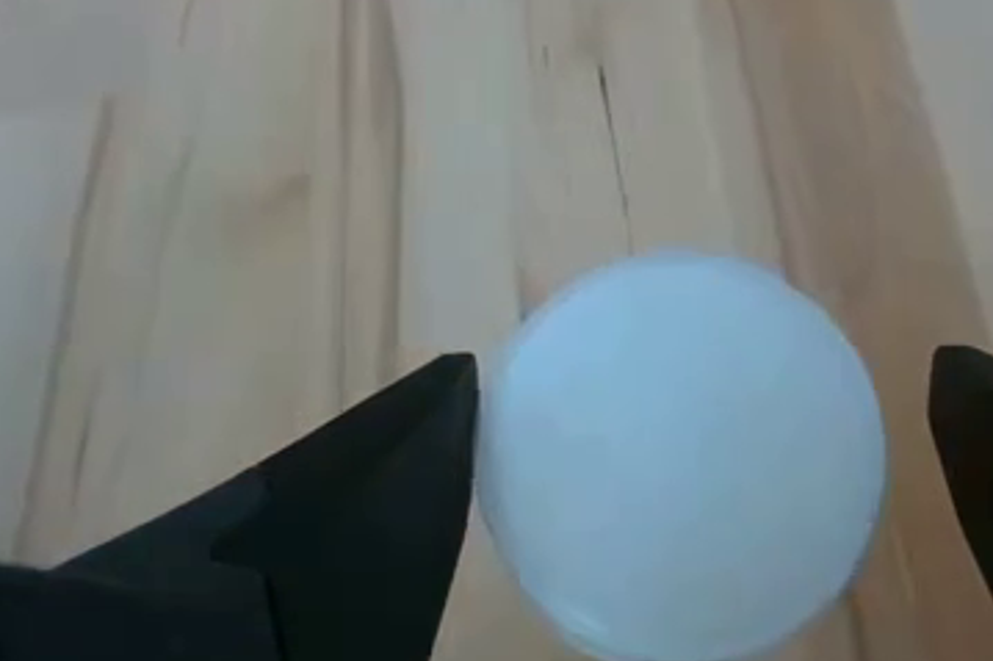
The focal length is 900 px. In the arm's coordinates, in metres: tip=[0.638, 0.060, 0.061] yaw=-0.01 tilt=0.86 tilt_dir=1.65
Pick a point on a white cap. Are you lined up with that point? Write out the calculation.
White cap: pixel (679, 419)
Where the gripper would land if lowered straight down: (699, 388)
Offset right in the picture ≈ -0.002 m
Offset up in the picture ≈ -0.007 m
Picture right, in the arm's axes = (cos(yaw), sin(yaw)) = (cos(-0.01), sin(-0.01)) = (1.000, -0.010)
Picture up, in the arm's axes = (-sin(yaw), cos(yaw)) = (0.010, 1.000)
Move = offset right × picture right + offset up × picture up = -0.002 × (1.000, -0.010) + (-0.007) × (0.010, 1.000) = (-0.002, -0.007) m
Goal = tip + move = (0.638, 0.060) + (-0.002, -0.007) = (0.636, 0.053) m
Distance to move = √((-0.002)² + (-0.007)²) = 0.007 m
Lined up (within 0.02 m)? 0.007 < 0.02, so yes
